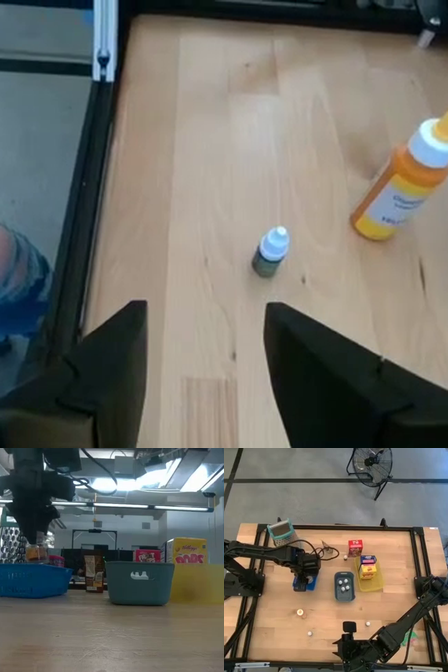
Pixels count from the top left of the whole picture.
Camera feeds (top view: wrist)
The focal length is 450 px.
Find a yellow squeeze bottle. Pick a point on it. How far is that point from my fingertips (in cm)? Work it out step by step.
Where the fingertips would meet: pixel (212, 323), depth ~ 10.9 cm
Yellow squeeze bottle: pixel (413, 171), depth ~ 27.4 cm
Forward = object depth - fingertip depth = 27.4 - 10.9 = 16.5 cm
Right of the fingertips ~ 13.9 cm
Down from the fingertips ~ -6.5 cm
Total distance = sqrt(forward**2 + right**2 + down**2) = sqrt(16.5**2 + 13.9**2 + (-6.5)**2) = 22.5 cm
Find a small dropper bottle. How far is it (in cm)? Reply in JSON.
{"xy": [270, 251], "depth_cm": 28.9}
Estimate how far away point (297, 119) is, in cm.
39.7
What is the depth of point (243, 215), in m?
0.34
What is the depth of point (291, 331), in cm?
8.8
